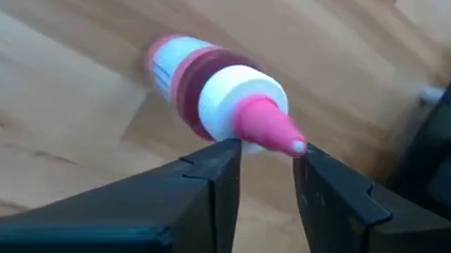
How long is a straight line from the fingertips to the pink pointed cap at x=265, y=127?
12 mm
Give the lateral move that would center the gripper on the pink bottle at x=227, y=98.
14 mm to the left
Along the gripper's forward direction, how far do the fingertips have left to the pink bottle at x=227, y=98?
9 mm
